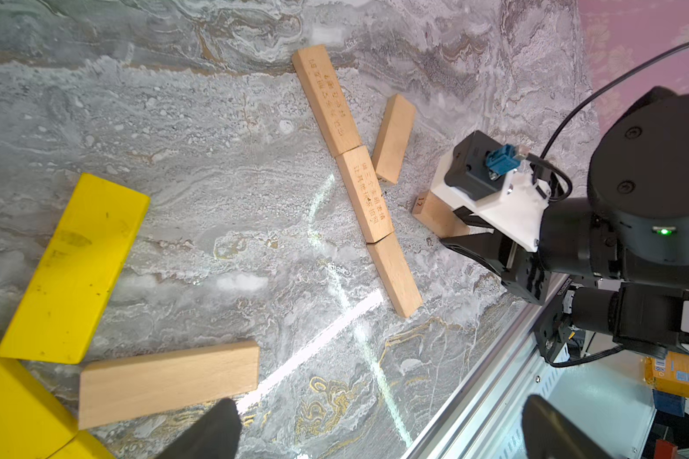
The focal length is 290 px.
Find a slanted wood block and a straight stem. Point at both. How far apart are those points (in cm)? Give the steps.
Slanted wood block: pixel (166, 383), depth ≈ 17.4 cm
Straight stem: pixel (364, 191), depth ≈ 24.8 cm
Difference across the image ≈ 16.4 cm
Depth difference = 24.8 - 17.4 = 7.4 cm
Total distance = √(difference across the image² + depth difference²) = √(16.4² + 7.4²) = 18.0 cm
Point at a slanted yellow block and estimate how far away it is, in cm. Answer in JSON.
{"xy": [75, 267], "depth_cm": 15.1}
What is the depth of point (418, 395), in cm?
30.6
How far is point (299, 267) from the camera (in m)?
0.232
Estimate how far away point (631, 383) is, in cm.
67.4
